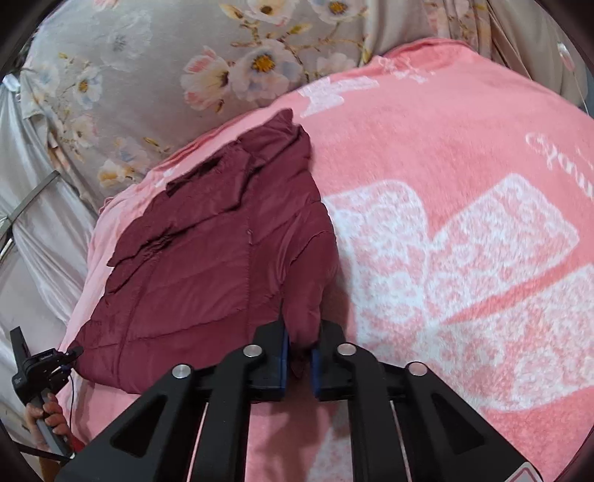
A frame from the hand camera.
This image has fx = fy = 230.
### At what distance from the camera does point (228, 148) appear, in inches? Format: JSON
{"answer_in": 16}

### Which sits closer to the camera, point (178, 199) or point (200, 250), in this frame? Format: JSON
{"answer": "point (200, 250)"}

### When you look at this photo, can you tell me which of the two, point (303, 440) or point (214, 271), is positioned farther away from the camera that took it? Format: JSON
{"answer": "point (214, 271)"}

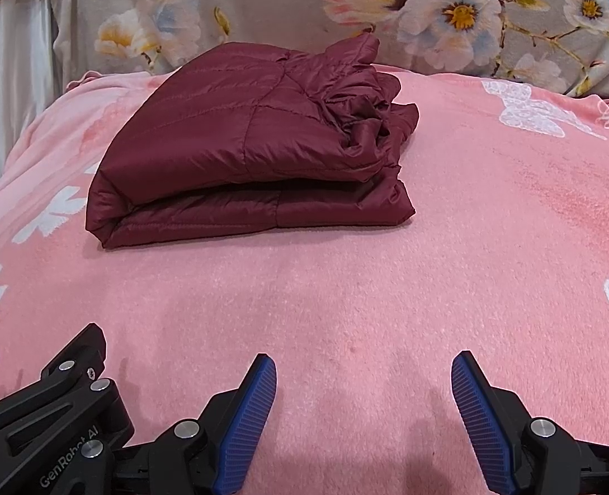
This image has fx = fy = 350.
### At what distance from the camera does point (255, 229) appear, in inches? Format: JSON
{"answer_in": 9}

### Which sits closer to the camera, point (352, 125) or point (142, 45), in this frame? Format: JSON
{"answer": "point (352, 125)"}

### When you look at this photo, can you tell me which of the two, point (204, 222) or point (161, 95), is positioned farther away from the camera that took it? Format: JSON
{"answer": "point (161, 95)"}

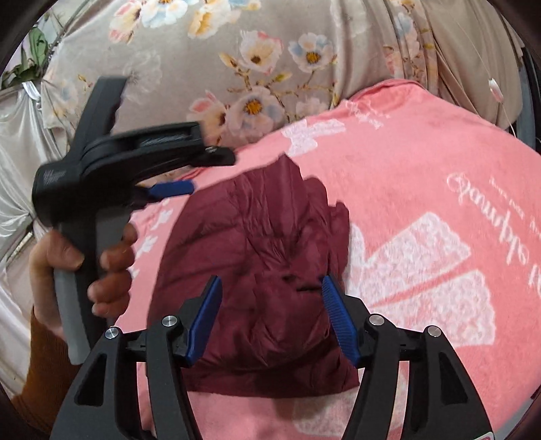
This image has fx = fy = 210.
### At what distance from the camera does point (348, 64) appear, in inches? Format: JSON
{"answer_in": 22}

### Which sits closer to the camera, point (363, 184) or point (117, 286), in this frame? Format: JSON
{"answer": "point (117, 286)"}

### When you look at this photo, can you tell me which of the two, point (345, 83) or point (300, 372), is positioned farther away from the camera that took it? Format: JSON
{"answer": "point (345, 83)"}

